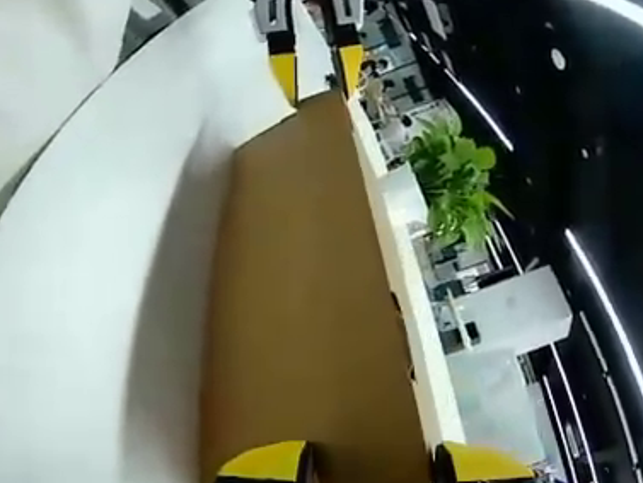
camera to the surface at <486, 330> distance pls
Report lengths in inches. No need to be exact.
I'd say 194 in.
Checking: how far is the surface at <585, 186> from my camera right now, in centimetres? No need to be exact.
About 297 cm from the camera.
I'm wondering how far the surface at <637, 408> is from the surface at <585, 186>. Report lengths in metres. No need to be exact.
I'd say 2.83 m.
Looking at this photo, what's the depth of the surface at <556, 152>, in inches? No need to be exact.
Around 132 in.
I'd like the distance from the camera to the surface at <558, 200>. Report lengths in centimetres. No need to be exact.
Looks like 372 cm.
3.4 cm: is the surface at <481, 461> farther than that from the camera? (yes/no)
yes
